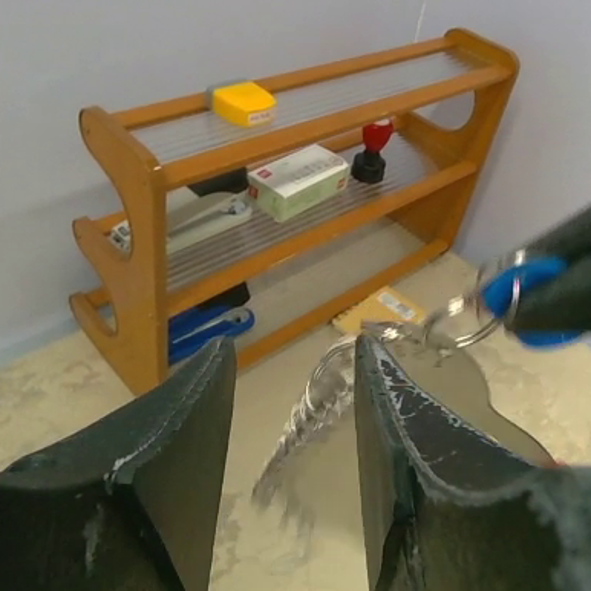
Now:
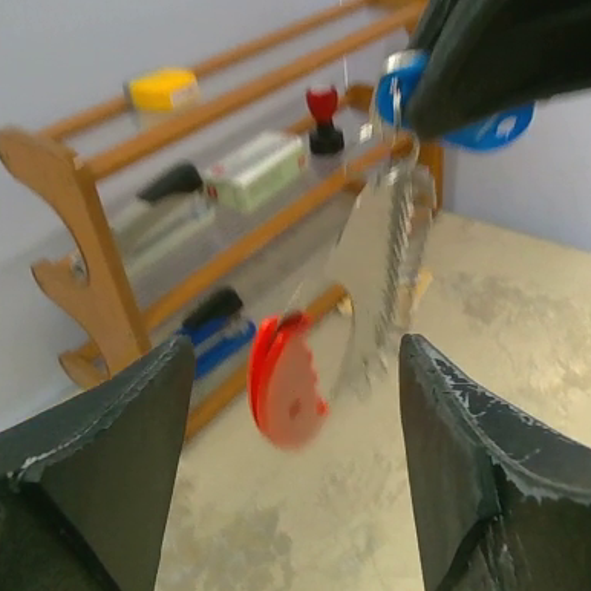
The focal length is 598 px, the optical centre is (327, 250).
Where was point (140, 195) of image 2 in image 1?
[191, 187]
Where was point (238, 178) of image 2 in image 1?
[281, 188]
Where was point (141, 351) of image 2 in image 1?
[157, 333]
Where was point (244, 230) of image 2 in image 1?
[271, 234]
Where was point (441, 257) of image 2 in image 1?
[437, 299]
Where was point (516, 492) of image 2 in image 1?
on the gripper
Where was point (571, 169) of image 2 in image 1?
hidden
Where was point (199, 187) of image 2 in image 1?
[245, 189]
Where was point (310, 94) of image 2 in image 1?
[367, 123]
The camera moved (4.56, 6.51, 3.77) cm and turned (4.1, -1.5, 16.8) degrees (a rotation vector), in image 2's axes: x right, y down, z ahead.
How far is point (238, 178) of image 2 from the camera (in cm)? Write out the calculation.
Match in image 1: (281, 188)
Lens distortion: small
Without the rotation = (281, 188) rotated by (-4.1, 1.5, -16.8) degrees = (287, 244)
Shift in y = 244 - 178 = 66 px
Pixels from centre = 244 - 250 = -6 px
Depth = (focal length × move down - pixels from centre × move ahead) / shift = (598 × 6.51 - (-6) × 3.77) / 66 = (3892.98 - (-22.62)) / 66 = 3915.6 / 66 = 59.3 cm
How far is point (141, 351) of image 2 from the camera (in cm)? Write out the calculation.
Match in image 1: (157, 333)
Lens distortion: small
Without the rotation = (157, 333) rotated by (-4.1, 1.5, -16.8) degrees = (209, 420)
Shift in y = 420 - 351 = 69 px
Pixels from centre = 420 - 250 = 170 px
Depth = (focal length × move down - pixels from centre × move ahead) / shift = (598 × 6.51 - 170 × 3.77) / 69 = (3892.98 - 640.9) / 69 = 3252.08 / 69 = 47.1 cm
